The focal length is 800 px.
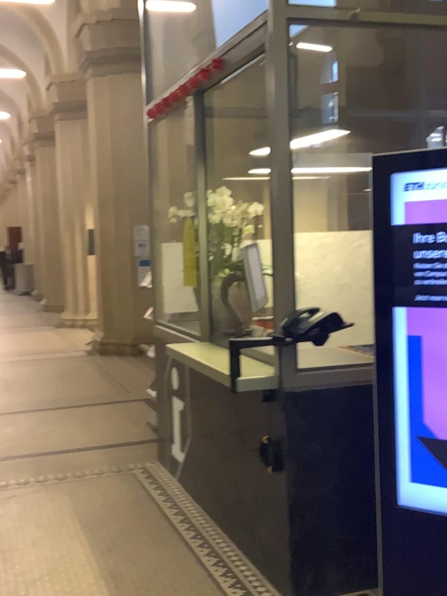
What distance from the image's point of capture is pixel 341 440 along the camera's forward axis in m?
3.45

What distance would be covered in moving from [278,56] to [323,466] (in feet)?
5.72

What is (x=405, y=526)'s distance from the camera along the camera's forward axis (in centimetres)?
264

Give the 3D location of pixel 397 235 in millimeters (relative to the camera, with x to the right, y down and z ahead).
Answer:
(573, -205, 2613)

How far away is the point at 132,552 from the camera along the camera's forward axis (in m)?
3.97

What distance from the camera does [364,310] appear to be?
3.46 meters

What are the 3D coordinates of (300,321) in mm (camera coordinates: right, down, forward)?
(321, 97, 3299)

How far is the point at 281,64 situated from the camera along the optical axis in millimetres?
3292

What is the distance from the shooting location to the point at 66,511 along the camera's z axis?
455 centimetres

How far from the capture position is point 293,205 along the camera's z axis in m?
3.32

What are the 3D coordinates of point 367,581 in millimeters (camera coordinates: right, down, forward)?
(625, 1230, 3451)

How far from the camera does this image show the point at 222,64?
12.5 feet

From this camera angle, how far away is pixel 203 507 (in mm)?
4536

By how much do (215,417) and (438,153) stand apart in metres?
2.24
